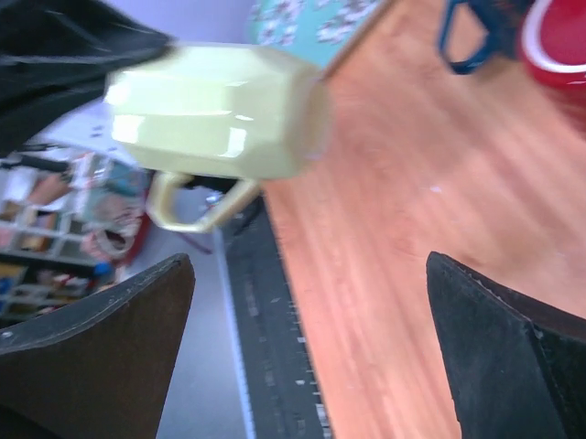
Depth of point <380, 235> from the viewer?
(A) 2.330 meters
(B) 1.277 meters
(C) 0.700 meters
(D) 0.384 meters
D
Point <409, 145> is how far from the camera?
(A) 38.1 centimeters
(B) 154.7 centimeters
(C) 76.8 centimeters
A
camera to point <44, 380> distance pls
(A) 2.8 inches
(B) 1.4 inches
A
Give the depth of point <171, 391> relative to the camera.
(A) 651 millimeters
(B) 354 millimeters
A
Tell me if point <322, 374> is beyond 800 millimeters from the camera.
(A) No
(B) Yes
A
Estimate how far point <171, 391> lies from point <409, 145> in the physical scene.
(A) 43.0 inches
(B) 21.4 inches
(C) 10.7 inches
B
